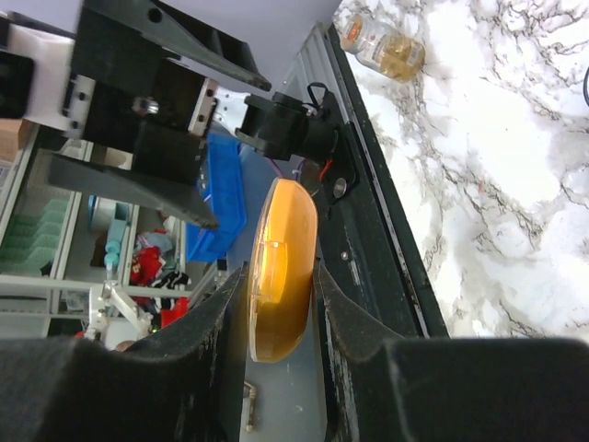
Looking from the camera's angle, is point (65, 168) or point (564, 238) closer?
point (65, 168)

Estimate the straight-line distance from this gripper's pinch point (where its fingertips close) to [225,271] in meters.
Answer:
0.773

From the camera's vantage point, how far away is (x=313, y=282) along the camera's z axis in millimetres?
120

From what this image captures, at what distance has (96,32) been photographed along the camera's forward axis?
220 millimetres

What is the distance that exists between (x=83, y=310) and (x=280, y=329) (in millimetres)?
2467

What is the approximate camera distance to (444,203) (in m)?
0.376

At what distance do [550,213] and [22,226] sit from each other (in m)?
2.363

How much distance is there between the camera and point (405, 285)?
0.408m

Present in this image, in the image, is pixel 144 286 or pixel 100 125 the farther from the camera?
pixel 144 286

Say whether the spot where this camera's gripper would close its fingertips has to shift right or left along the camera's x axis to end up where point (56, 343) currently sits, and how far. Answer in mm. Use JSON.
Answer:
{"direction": "left", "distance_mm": 16}

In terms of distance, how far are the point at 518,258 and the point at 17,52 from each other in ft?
1.280

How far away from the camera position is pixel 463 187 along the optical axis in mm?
359

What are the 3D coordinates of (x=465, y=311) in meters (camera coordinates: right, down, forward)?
(0.157, 0.083, 0.334)

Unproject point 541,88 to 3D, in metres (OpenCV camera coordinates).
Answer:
(0.211, -0.115, 0.307)

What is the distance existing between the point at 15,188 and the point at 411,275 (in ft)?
7.502

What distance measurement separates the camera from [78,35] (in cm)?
21.8

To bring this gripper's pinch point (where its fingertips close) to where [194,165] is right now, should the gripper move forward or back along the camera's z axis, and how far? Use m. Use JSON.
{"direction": "forward", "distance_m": 0.133}

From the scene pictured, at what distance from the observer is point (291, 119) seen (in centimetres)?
48.6

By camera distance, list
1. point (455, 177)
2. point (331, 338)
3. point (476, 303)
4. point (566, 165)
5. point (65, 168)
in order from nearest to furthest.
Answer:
point (331, 338) < point (65, 168) < point (566, 165) < point (476, 303) < point (455, 177)

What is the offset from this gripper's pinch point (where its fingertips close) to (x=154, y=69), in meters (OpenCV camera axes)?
(-0.091, -0.124, 0.094)

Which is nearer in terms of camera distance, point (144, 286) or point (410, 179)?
point (410, 179)

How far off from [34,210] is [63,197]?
16.3cm

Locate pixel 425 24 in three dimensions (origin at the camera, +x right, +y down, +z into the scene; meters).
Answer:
(0.159, -0.245, 0.442)

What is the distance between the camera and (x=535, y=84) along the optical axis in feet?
1.026

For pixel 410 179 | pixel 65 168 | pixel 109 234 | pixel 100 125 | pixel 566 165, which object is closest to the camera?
pixel 65 168

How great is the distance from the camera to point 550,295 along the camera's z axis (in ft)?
0.902

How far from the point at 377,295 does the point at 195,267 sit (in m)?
1.961
